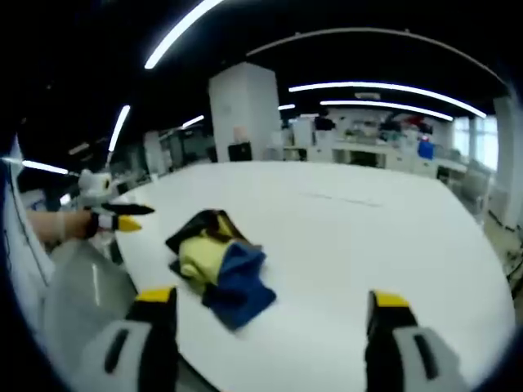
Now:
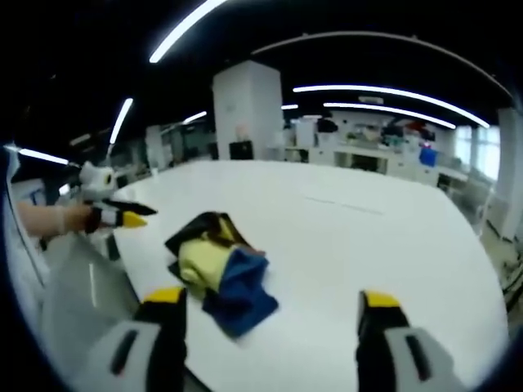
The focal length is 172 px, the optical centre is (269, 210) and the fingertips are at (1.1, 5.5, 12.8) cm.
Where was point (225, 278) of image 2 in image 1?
[222, 271]
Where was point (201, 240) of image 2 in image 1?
[200, 237]
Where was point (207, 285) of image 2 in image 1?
[206, 279]
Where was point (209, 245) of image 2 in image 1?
[208, 241]
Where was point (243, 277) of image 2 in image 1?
[240, 270]
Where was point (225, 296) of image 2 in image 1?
[224, 289]
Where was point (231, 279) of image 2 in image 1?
[229, 273]
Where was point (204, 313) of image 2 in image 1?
[203, 306]
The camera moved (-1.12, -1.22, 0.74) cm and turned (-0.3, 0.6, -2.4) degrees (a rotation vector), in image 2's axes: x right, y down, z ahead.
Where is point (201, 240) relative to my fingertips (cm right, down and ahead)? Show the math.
Match in image 1: (200, 237)
Lens distortion: small
With the camera's turn undone = (200, 237) rotated by (0.3, -0.6, 2.4) degrees = (197, 233)
Disparity in y = 233 - 240 = -7 px, too small to triangulate
Depth ≈ 31.5 cm
Right of the camera ≈ -13.3 cm
Down from the camera ≈ 5.8 cm
Offset = (right, down, depth) - fingertips = (-13.3, 5.8, 31.5) - (1.1, 5.5, 12.8) = (-14.4, 0.3, 18.7) cm
Is that point where the fingertips would close? no
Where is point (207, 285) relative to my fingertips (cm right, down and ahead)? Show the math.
Match in image 1: (206, 279)
Lens distortion: too large to triangulate
Depth ≈ 23.6 cm
Right of the camera ≈ -9.6 cm
Down from the camera ≈ 11.6 cm
Offset = (right, down, depth) - fingertips = (-9.6, 11.6, 23.6) - (1.1, 5.5, 12.8) = (-10.7, 6.1, 10.8) cm
Is that point where the fingertips would close? no
